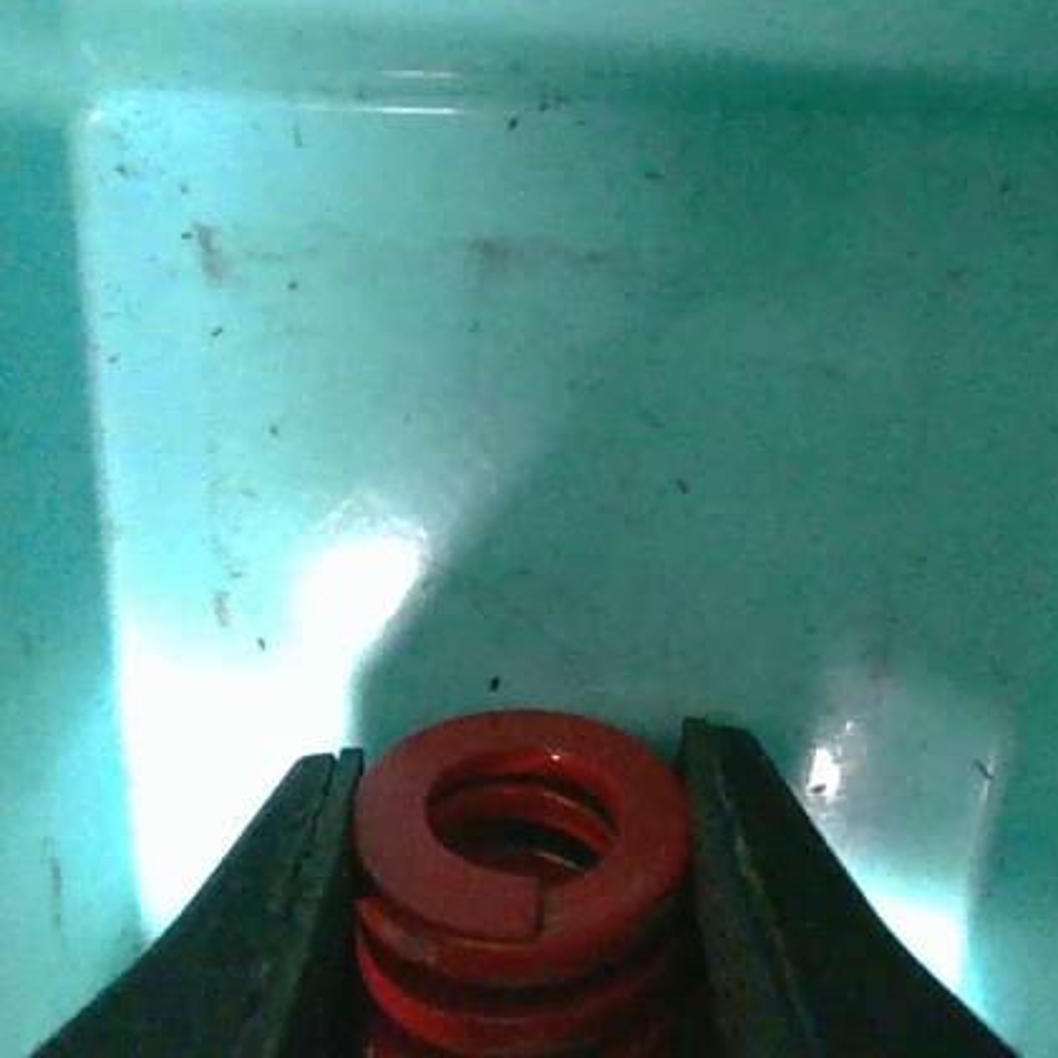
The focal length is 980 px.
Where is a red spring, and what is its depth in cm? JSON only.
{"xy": [522, 832], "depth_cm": 9.2}
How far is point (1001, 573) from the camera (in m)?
0.09
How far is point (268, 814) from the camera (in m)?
0.07
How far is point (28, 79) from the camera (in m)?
0.08
